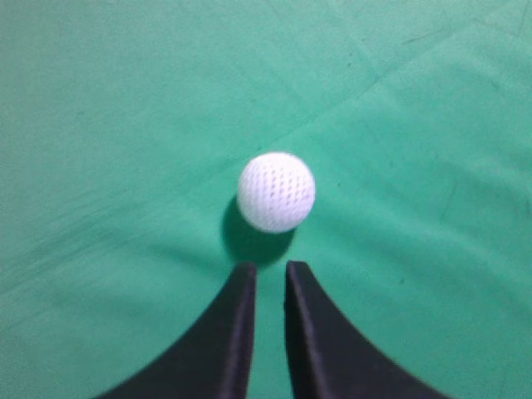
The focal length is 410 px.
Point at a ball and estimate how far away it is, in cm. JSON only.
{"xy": [276, 197], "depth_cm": 19.7}
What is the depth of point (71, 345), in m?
0.21
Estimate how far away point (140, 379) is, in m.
0.06
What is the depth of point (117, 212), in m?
0.23
